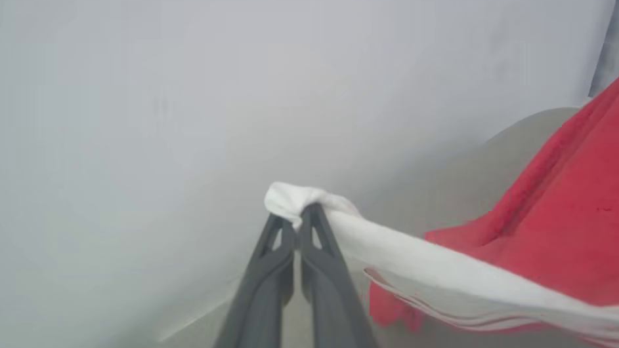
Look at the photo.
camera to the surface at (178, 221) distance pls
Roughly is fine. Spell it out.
twenty-one inches

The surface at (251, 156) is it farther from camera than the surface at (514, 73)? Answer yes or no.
no

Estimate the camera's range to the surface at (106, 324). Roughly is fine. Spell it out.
twenty-three inches

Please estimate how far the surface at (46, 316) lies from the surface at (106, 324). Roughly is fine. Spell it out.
four inches

